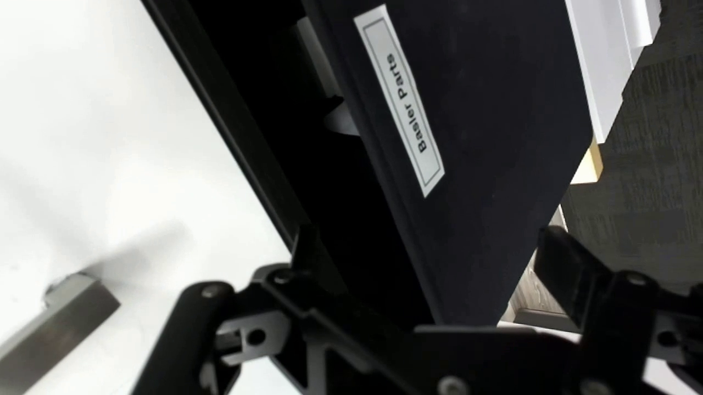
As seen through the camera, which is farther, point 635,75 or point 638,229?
point 638,229

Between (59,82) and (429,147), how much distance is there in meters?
0.162

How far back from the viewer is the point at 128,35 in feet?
0.535

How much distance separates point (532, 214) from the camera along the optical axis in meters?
0.310

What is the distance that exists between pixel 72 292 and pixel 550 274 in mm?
176

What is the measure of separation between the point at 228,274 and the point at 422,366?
0.139m

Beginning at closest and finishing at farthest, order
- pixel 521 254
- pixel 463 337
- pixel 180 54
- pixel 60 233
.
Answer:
pixel 463 337 → pixel 60 233 → pixel 180 54 → pixel 521 254

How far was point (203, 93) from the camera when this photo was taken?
0.178m

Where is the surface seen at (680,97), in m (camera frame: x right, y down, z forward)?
(0.925, -0.289, 1.143)

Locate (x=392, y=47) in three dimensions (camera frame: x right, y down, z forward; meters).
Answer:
(0.018, -0.072, 0.190)

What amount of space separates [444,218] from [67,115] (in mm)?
176

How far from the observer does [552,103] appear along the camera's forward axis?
346 mm

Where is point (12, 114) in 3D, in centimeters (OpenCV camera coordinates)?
(-11.8, -2.9, 14.0)

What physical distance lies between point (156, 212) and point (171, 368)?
10.4 cm

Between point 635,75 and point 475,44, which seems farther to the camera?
point 635,75

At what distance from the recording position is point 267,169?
19.6 centimetres

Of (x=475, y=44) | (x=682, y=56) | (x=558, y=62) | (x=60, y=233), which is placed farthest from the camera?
(x=682, y=56)

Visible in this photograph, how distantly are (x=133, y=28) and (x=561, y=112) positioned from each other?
13.32 inches

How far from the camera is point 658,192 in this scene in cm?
130.4

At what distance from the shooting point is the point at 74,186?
0.151 metres

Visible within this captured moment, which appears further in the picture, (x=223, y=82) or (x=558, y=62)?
(x=558, y=62)

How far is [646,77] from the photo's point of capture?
3.821 ft

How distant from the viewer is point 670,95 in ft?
3.784
